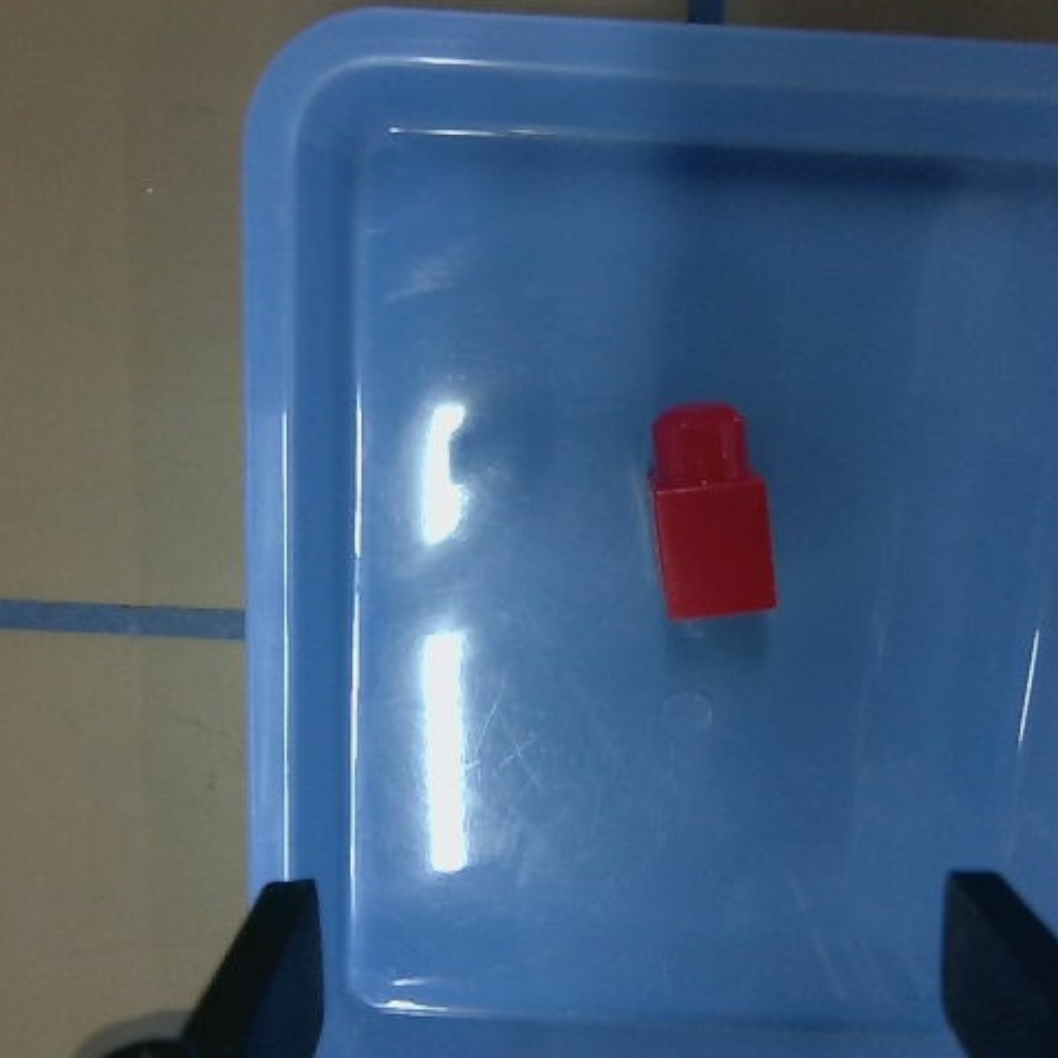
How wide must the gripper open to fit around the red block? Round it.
3cm
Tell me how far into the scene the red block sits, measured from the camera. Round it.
27cm
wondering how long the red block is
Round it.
6cm
